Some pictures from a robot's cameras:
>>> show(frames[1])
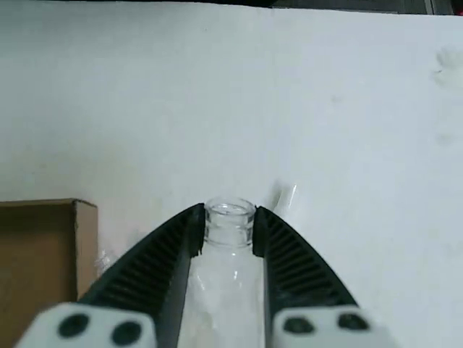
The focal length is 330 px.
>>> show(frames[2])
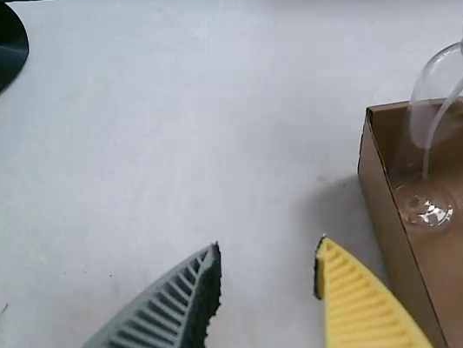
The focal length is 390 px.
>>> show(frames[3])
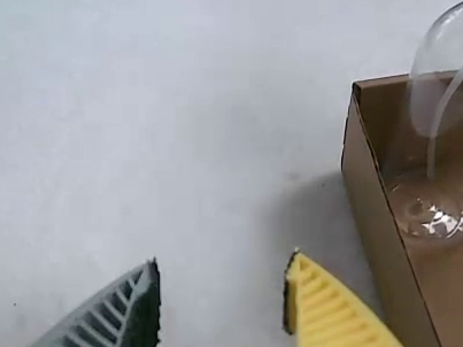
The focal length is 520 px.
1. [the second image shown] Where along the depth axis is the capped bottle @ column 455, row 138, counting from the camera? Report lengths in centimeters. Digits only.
16.8
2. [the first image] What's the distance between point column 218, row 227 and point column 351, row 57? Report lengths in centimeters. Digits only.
29.5
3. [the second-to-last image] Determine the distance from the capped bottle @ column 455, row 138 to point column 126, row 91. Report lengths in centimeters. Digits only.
26.2
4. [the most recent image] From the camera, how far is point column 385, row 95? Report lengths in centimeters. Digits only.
21.1
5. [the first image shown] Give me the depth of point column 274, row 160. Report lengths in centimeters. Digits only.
32.4
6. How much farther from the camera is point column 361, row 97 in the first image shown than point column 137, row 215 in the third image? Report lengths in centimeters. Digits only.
9.8
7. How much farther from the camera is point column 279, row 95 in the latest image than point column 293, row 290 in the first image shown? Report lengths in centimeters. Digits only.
20.9
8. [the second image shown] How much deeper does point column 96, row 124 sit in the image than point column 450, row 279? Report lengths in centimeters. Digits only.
12.4
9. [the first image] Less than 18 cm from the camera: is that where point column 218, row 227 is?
Yes
